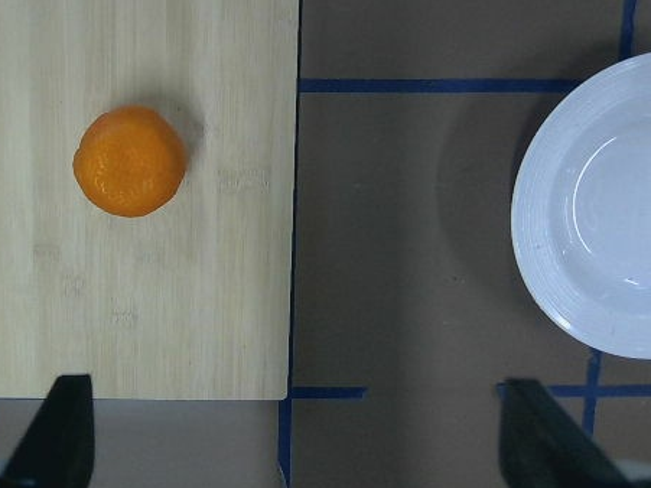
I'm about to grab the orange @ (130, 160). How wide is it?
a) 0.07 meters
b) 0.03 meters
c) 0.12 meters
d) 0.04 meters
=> a)
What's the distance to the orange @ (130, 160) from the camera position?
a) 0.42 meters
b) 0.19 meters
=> a)
